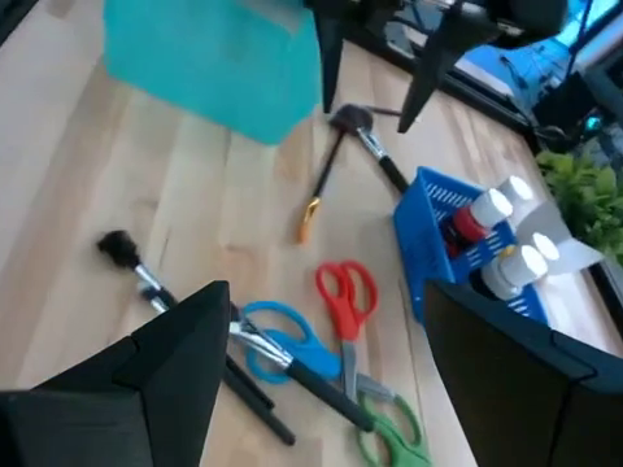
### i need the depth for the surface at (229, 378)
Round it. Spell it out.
Ten inches

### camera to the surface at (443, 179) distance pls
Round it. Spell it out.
Seventeen inches

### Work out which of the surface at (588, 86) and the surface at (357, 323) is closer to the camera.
The surface at (357, 323)

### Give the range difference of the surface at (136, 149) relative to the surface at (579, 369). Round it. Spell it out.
Ten inches

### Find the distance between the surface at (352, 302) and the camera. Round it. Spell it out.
Thirteen inches

